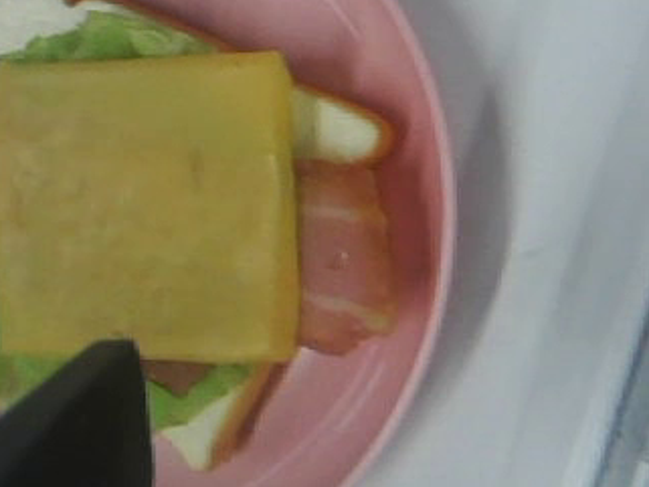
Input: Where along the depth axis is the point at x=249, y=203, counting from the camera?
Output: About 0.259 m.
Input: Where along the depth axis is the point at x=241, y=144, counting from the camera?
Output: About 0.260 m.
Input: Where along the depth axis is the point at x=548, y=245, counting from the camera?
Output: About 0.281 m.
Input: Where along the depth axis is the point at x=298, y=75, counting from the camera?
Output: About 0.288 m.
